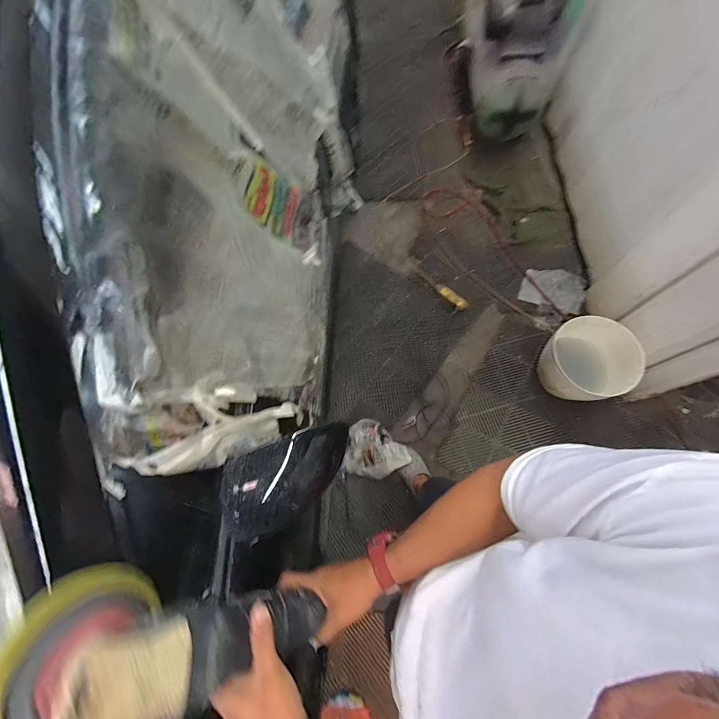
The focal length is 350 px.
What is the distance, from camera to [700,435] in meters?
1.457

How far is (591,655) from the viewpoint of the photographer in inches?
7.96

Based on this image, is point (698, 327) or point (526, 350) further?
point (526, 350)

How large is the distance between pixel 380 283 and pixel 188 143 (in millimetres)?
1284

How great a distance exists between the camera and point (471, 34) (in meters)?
1.891

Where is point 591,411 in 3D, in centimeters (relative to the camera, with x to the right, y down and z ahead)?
(99.7, 22.4, 148.3)

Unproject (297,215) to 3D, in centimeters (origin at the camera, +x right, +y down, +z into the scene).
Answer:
(-14.3, -33.1, 79.2)

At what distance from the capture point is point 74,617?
34.1 cm

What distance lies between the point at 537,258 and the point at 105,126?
1.858 m

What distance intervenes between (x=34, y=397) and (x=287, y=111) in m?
0.748

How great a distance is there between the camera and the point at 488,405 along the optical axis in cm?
154.8

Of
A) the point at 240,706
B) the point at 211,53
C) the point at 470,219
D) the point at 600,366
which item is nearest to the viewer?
the point at 240,706

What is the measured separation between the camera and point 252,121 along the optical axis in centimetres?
67.9

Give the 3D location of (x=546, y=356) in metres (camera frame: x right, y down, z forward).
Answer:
(0.740, -0.011, 1.362)

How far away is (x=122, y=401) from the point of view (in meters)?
0.387

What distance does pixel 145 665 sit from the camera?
0.301m

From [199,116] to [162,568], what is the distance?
69.1 centimetres

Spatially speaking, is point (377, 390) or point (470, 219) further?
point (470, 219)

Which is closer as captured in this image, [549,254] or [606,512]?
[606,512]

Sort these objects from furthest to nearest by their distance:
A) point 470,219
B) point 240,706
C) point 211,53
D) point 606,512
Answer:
point 470,219
point 211,53
point 240,706
point 606,512

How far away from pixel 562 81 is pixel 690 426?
1760 millimetres

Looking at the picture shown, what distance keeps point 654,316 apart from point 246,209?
1461mm

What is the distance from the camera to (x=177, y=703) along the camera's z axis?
0.310 m
